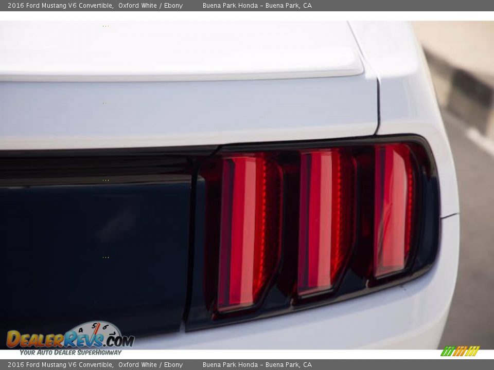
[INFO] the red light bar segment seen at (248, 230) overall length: 0.7 ft.
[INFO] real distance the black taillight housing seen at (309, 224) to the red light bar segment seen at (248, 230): 0.3 ft.
